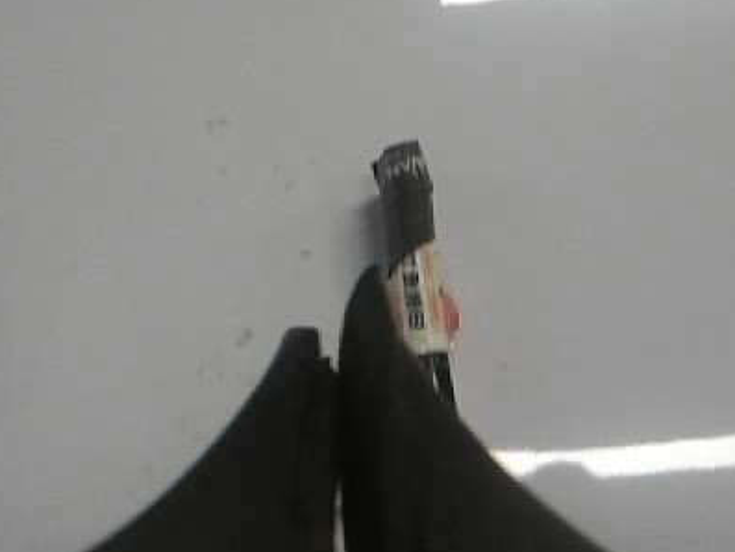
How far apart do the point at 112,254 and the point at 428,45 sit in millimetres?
163

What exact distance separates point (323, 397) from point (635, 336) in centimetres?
27.4

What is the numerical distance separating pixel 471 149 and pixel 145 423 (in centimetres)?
17.2

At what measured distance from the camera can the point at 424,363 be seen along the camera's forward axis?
0.333m

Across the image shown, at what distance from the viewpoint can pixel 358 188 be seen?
1.241 ft

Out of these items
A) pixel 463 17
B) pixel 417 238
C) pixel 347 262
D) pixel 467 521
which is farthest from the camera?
pixel 463 17

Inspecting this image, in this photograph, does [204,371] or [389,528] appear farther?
[204,371]

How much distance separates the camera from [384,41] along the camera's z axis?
39.4 centimetres

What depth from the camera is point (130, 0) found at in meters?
0.401

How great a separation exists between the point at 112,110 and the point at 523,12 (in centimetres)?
18.6

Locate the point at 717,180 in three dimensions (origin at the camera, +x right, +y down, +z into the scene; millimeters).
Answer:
(143, -39, 375)

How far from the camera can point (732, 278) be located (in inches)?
14.39

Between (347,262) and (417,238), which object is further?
(347,262)

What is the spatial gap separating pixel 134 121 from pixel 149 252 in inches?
2.37

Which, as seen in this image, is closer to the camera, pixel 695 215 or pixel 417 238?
pixel 417 238

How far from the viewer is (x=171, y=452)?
0.354 metres

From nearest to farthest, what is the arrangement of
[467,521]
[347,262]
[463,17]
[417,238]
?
[467,521] < [417,238] < [347,262] < [463,17]

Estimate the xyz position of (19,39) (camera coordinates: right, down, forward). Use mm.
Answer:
(-156, -106, 397)

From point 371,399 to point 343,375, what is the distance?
0.053 ft

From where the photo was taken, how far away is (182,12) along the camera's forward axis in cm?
40.0

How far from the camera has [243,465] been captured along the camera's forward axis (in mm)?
87

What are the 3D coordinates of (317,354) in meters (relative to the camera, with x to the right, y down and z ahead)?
(-0.006, 0.010, 0.116)

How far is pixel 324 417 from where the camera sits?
10.7 cm
